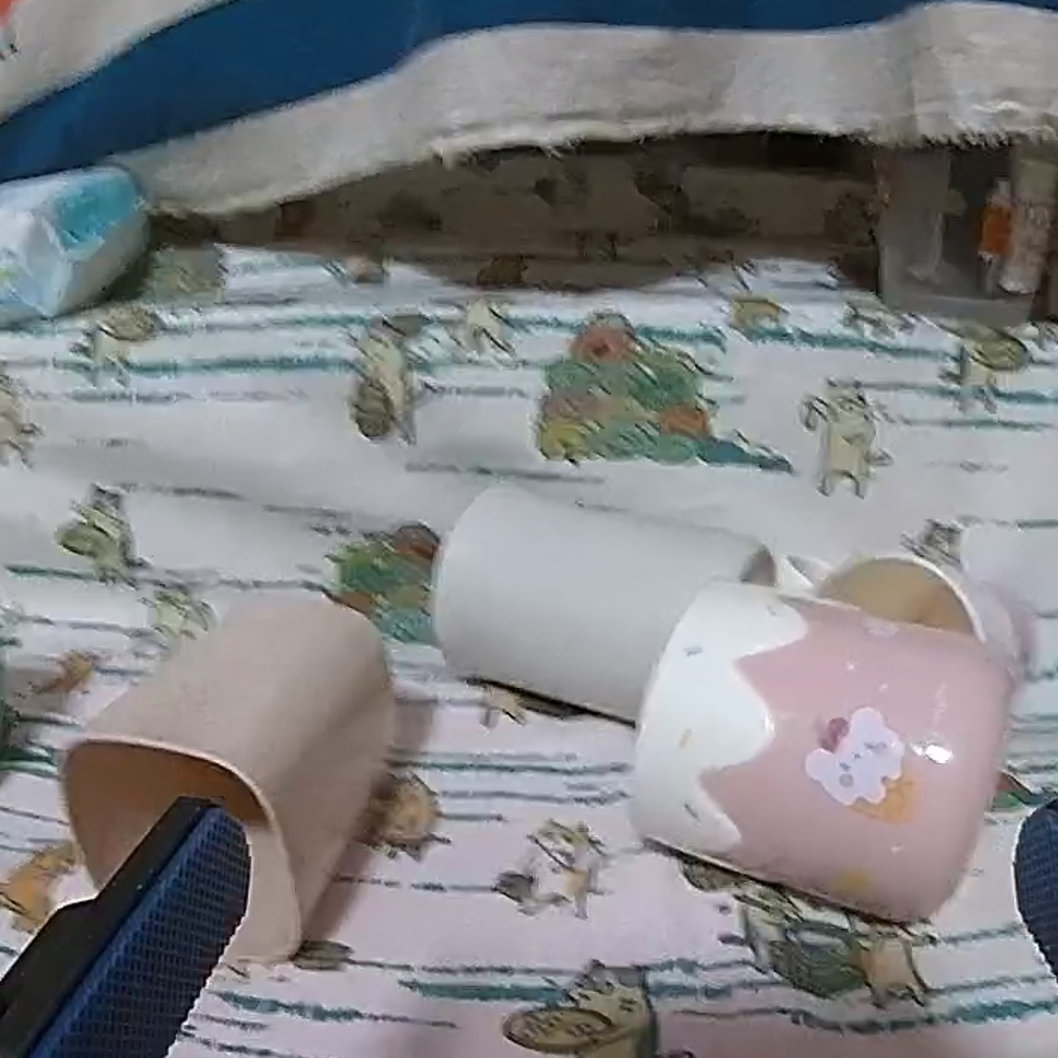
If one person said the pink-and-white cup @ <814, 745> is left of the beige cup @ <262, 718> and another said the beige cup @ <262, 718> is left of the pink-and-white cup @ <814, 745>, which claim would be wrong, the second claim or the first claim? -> The first claim
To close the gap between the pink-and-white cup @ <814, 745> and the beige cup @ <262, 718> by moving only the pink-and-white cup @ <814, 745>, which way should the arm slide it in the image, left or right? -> Left
